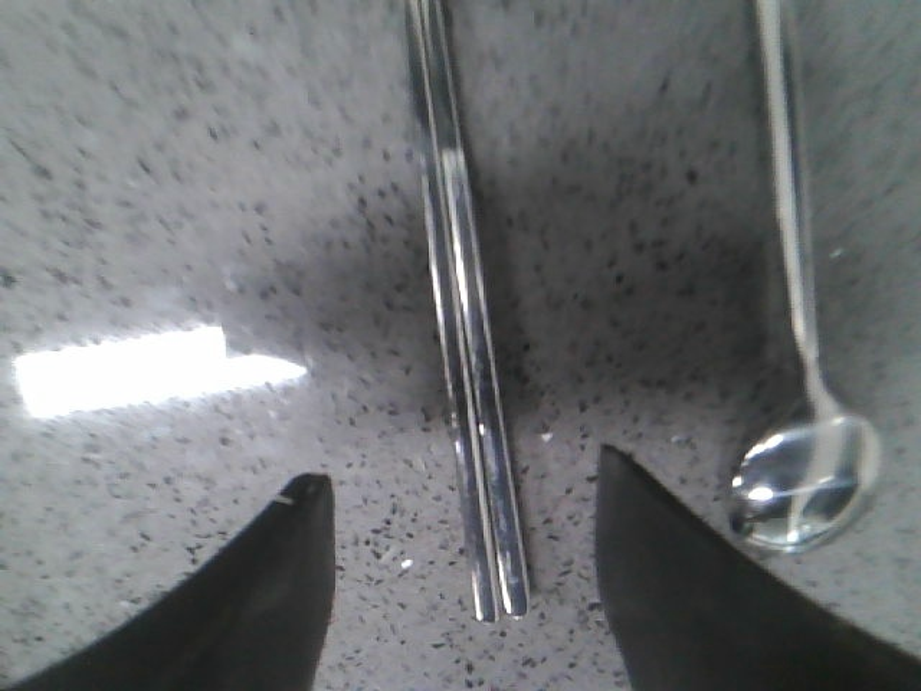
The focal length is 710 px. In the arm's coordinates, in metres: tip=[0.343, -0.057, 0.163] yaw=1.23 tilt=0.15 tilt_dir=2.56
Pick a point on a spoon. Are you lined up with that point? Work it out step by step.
Spoon: pixel (803, 481)
Where the gripper would land: (462, 417)
Gap right in the picture: about 0.085 m
Gap up in the picture: about -0.021 m
Picture right, in the arm's axes = (cos(yaw), sin(yaw)) = (cos(1.23), sin(1.23)) = (0.334, 0.942)
Picture up, in the arm's axes = (-sin(yaw), cos(yaw)) = (-0.942, 0.334)
Move = gap right * picture right + gap up * picture up = 0.085 * (0.334, 0.942) + (-0.021) * (-0.942, 0.334) = (0.048, 0.073) m
Goal = tip + move = (0.343, -0.057) + (0.048, 0.073) = (0.391, 0.016) m
Distance to move = sqrt(0.048^2 + 0.073^2) = 0.087 m
Lined up (within 0.02 m)? 0.087 >= 0.02, so no
